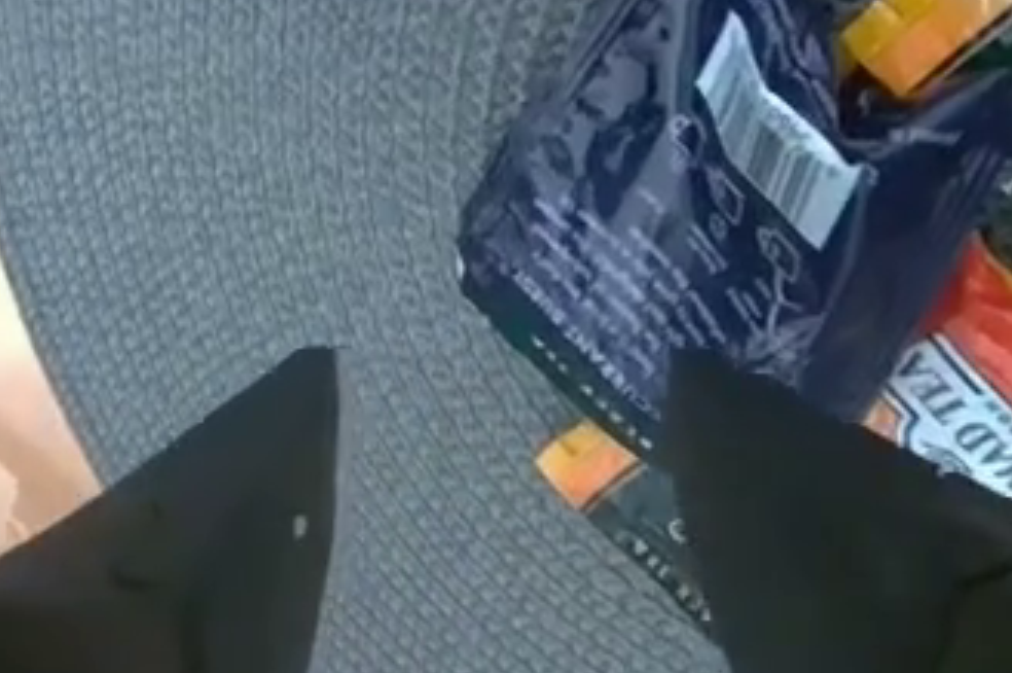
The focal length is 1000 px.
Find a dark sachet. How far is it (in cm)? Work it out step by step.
Position in the image: (689, 217)
Endpoints: (563, 80), (924, 311)
Apparent size = √((924 - 563)² + (311 - 80)²) = 429 px
Real size ≈ 5.4 cm
Depth = focal length × real size / apparent size = 1000 × 5.4 / 429 = 12.6 cm
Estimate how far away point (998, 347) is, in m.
0.125
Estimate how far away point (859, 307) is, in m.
0.114
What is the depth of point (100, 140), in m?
0.197
